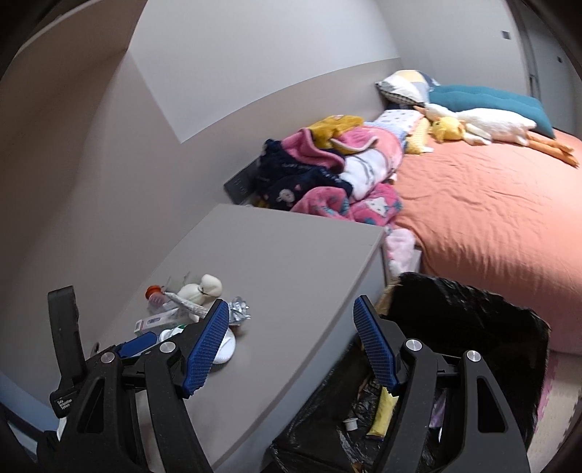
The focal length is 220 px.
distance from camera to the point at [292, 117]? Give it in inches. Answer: around 30.3in
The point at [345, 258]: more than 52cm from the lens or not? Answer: no
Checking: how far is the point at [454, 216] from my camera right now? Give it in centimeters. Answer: around 59.8cm
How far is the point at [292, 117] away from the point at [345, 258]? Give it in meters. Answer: around 0.696m
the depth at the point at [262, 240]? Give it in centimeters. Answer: around 41.6cm
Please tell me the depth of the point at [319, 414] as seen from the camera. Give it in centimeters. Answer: around 26.7cm
